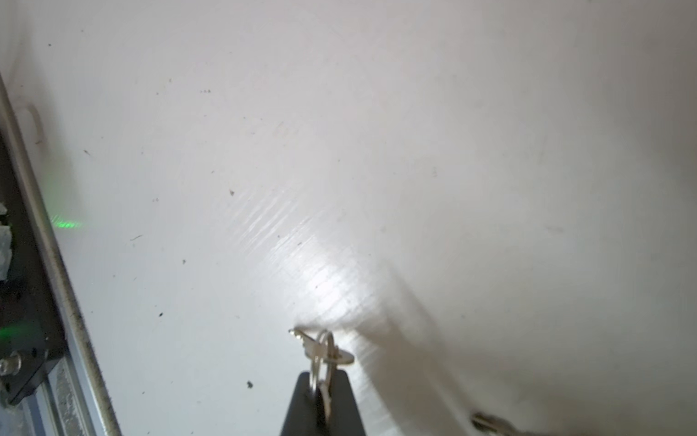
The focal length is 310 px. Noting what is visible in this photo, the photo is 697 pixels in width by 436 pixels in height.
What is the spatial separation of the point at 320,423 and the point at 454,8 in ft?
0.432

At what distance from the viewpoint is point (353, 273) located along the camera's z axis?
121 mm

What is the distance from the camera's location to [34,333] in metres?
0.179

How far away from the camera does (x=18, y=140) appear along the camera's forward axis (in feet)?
0.738

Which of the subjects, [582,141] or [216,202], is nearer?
[582,141]

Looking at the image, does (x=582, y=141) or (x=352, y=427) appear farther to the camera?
(x=582, y=141)

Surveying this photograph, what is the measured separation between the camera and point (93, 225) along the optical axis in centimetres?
18.4

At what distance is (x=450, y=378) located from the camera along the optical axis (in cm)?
10.8

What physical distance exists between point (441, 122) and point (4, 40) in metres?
0.379

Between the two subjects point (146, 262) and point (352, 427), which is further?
point (146, 262)

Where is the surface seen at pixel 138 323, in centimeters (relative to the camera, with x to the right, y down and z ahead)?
(-11.8, 5.5, 16.4)

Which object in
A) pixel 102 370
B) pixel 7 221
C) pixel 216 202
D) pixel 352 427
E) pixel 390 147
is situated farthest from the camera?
pixel 7 221

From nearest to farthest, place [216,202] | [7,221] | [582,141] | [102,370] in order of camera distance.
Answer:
[582,141] → [216,202] → [102,370] → [7,221]

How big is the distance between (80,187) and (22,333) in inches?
3.75

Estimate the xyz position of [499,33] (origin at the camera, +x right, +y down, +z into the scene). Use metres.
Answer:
(0.050, -0.059, 0.108)

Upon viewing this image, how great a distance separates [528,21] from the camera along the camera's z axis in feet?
0.344

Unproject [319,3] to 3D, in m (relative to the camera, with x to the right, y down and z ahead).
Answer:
(-0.013, -0.088, 0.133)

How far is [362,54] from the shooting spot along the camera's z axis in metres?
0.125

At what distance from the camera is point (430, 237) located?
0.112m

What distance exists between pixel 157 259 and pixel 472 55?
0.567 ft

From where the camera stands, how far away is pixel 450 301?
10.9 centimetres

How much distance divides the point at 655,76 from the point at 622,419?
0.296ft

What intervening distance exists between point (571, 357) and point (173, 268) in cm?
16.9
